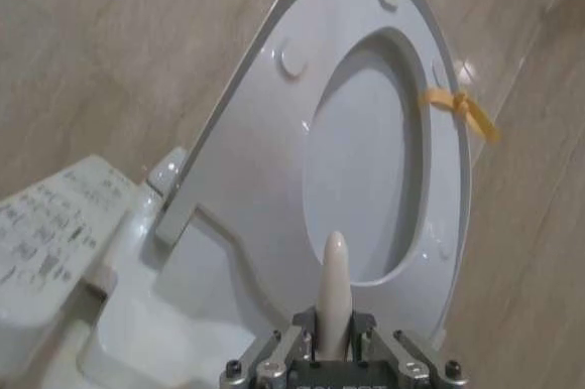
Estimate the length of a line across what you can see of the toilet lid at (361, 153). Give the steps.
Physical size ≈ 46.2 cm
Edge pixels: (277, 306), (434, 23)
Apparent size = √((434 - 277)² + (306 - 23)²) = 324 px
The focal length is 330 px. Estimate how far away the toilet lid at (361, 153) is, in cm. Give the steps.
Distance = focal length · physical size / apparent size = 330 · 46.2 / 324 = 47.1 cm
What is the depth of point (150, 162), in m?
0.592
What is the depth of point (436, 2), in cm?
85.1
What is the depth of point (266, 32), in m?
0.351
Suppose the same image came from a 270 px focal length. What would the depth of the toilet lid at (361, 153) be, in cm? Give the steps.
Distance = focal length · physical size / apparent size = 270 · 46.2 / 324 = 38.5 cm
